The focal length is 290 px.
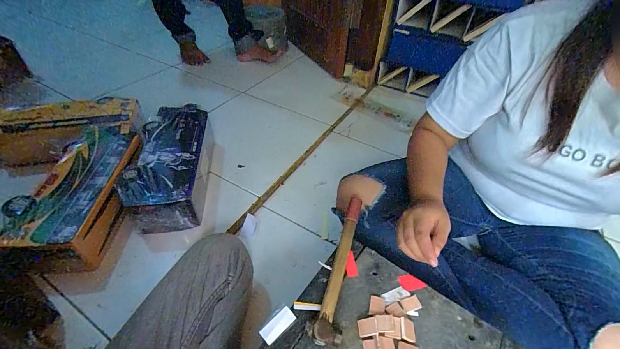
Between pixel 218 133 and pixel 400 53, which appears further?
pixel 400 53

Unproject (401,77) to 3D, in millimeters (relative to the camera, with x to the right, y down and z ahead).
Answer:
(370, -390, 1153)

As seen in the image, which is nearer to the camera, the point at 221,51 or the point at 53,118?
the point at 53,118

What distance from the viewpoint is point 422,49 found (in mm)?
1069

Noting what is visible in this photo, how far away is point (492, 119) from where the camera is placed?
0.503 metres

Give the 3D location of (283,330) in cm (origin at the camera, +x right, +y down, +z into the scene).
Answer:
(-3.3, 19.7, 36.1)

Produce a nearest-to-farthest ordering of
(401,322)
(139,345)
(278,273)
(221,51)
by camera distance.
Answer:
(401,322) < (139,345) < (278,273) < (221,51)

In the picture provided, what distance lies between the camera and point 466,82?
504 mm

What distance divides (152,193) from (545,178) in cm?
72.8

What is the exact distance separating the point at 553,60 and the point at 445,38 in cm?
67.0

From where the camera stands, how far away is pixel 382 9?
1.043 meters

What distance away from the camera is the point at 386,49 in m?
1.143

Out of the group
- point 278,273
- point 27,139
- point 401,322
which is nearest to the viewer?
point 401,322

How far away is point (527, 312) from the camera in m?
0.448

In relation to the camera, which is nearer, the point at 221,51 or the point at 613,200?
the point at 613,200

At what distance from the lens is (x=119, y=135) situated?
711 millimetres

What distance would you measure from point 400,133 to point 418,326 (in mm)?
731

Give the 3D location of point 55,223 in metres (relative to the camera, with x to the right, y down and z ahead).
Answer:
(-0.483, 0.094, 0.543)

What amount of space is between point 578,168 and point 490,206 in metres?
0.184

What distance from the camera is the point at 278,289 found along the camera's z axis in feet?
1.968

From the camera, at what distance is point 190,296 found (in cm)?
45.0

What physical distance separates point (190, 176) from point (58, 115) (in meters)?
0.457

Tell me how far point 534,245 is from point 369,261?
345mm
